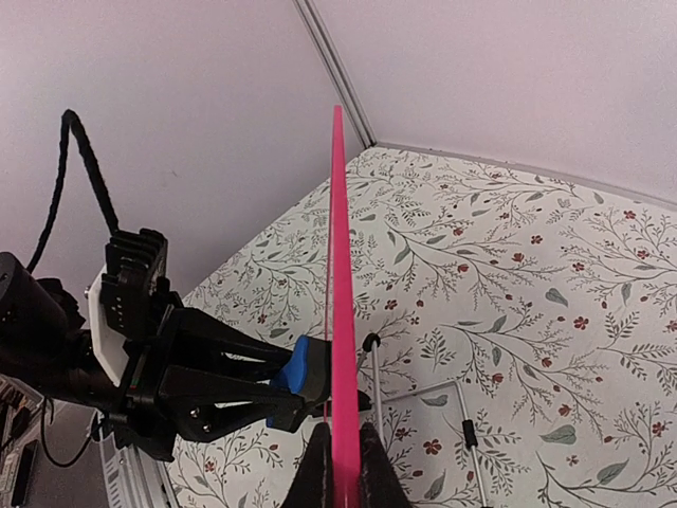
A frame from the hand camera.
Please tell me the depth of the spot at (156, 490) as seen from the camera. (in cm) approx. 36.4 centimetres
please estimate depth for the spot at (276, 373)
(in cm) approx. 22.1 centimetres
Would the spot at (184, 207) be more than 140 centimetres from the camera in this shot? no
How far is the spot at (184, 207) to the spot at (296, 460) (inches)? approx. 21.7 inches
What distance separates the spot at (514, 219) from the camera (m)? approx. 0.469 metres
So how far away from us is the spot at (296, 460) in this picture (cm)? approx. 34.2 centimetres
